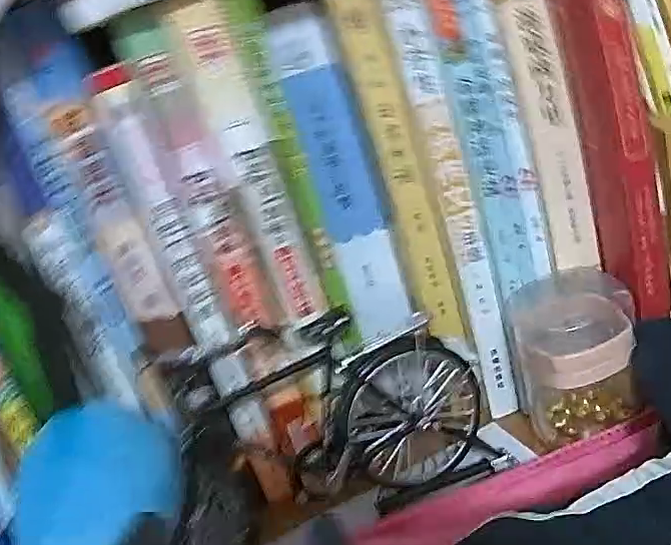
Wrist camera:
The depth of the point at x=524, y=106 is 30.5 centimetres.
Straight-line distance, the point at x=274, y=29 to the point at x=519, y=79: 10.2 centimetres.
The camera is separated from the point at x=459, y=205 by 32.0 centimetres.
The point at x=331, y=255 sits 31.9 centimetres from the camera.
Relative to the camera, the point at x=259, y=10 sits at a depth of 28.7 centimetres.
Looking through the camera, the point at x=251, y=179 is about 30.5 centimetres away.
